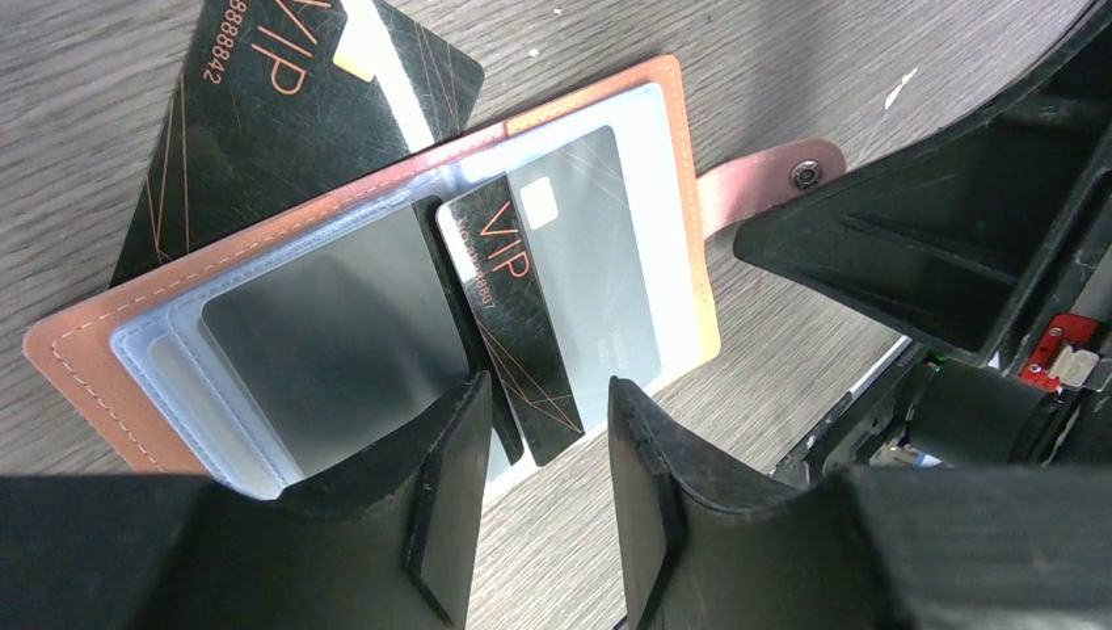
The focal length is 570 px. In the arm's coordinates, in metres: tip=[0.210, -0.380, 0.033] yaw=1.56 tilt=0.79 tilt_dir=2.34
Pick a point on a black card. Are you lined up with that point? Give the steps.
Black card: pixel (321, 91)
Spot straight below the gripper: (528, 376)
Gap right in the image ≈ -0.044 m
Gap up in the image ≈ 0.072 m
Image right, in the arm's axes = (cos(yaw), sin(yaw)) = (cos(1.56), sin(1.56)) = (0.011, 1.000)
Image up, in the arm's axes = (-sin(yaw), cos(yaw)) = (-1.000, 0.011)
Move = gap right × image right + gap up × image up = -0.044 × (0.011, 1.000) + 0.072 × (-1.000, 0.011) = (-0.072, -0.043) m
Goal = tip + move = (0.210, -0.380) + (-0.072, -0.043) = (0.138, -0.423) m
Distance to move = √((-0.072)² + (-0.043)²) = 0.084 m
Lined up (within 0.02 m)? 0.084 ≥ 0.02, so no
